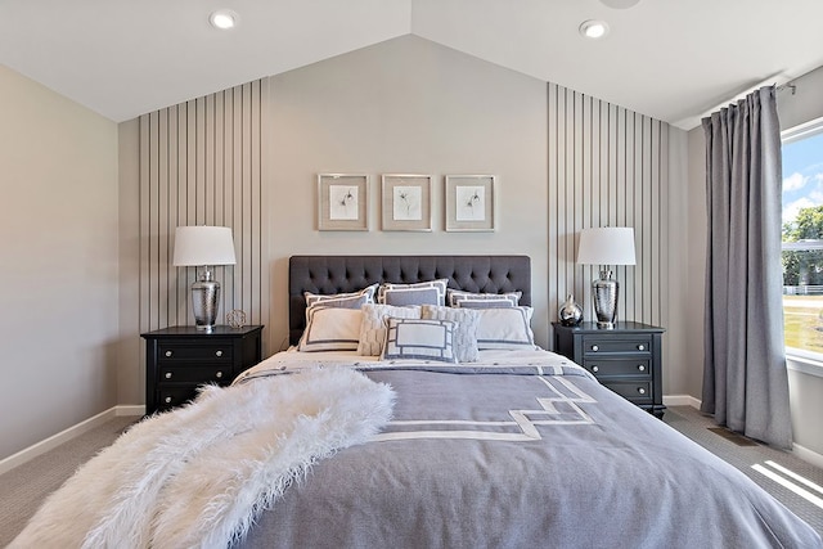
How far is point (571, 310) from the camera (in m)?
3.426
